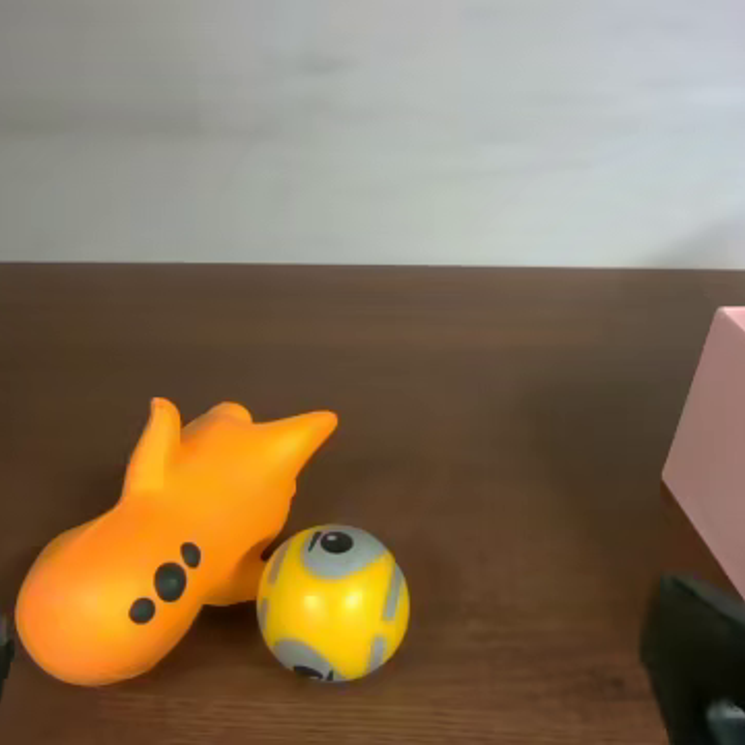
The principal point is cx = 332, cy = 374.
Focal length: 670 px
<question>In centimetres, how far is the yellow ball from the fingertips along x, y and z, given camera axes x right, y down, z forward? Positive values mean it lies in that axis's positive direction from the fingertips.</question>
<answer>(0.1, 4.5, 13.9)</answer>
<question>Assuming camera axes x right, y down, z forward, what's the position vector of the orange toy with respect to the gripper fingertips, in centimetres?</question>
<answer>(-6.3, 3.5, 15.4)</answer>
